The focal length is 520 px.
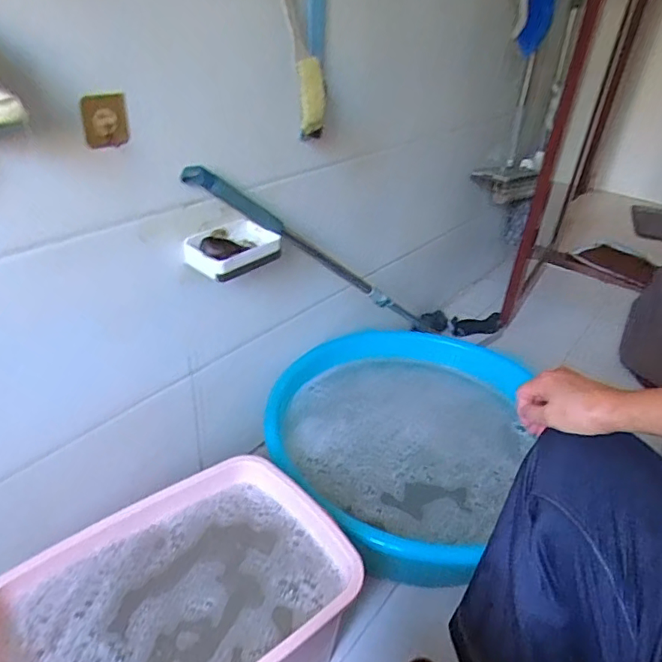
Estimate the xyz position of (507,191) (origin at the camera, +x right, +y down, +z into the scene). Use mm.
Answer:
(570, -451, 1680)

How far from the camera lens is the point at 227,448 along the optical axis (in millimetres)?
1090

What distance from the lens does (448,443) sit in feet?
3.364

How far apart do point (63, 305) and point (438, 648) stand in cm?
75.8

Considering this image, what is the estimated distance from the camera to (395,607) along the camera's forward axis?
0.825 meters

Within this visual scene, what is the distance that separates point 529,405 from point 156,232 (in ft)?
1.794

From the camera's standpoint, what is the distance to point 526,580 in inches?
21.89

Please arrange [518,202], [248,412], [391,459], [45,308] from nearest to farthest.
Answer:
[45,308]
[391,459]
[248,412]
[518,202]

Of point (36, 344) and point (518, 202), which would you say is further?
point (518, 202)

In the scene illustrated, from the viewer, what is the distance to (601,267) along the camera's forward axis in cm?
213.1

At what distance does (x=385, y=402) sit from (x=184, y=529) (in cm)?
50.4

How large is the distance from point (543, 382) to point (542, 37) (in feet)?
3.654

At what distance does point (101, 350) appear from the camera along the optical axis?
80.3cm

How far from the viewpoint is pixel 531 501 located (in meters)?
0.557

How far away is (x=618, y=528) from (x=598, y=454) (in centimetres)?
7.5

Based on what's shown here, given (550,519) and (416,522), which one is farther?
(416,522)

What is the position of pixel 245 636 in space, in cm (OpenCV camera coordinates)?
(-10.6, 38.1, 64.8)

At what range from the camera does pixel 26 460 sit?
797 millimetres

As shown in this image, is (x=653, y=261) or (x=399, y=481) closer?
(x=399, y=481)

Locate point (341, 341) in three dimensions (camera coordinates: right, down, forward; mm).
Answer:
(24, 26, 1215)

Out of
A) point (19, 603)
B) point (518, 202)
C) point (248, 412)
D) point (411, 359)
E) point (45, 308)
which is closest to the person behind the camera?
point (19, 603)

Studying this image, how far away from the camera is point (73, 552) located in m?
0.704

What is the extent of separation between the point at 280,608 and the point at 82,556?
0.279 metres
